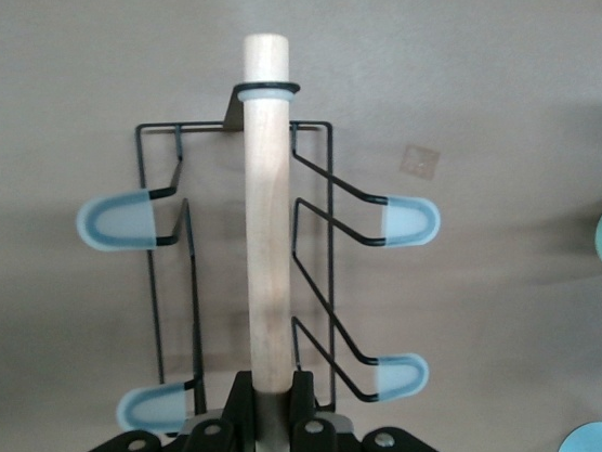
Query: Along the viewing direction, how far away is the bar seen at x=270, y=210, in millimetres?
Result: 129
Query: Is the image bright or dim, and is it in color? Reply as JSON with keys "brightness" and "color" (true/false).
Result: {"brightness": "dim", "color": true}
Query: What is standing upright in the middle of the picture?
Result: a pale wooden rod
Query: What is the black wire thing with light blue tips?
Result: It looks like a wire rack with prongs.
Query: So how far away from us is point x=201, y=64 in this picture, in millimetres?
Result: 295
